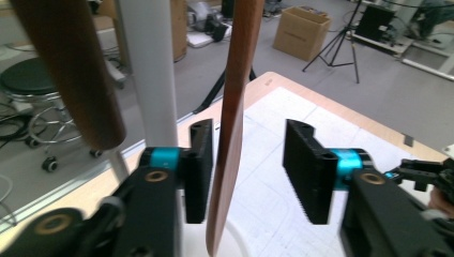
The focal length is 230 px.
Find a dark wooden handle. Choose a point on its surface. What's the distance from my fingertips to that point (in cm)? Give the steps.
Where the fingertips would meet: pixel (248, 141), depth ≈ 11.2 cm
Dark wooden handle: pixel (69, 69), depth ≈ 7.3 cm
Ahead = object depth − fingertip depth = 7.3 − 11.2 = -3.9 cm
Right of the fingertips ≈ -6.0 cm
Down from the fingertips ≈ -2.5 cm
Distance = √(ahead² + right² + down²) = √((-3.9)² + (-6.0)² + (-2.5)²) = 7.6 cm
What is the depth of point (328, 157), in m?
0.076
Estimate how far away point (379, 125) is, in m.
0.650
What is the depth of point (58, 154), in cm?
119.6
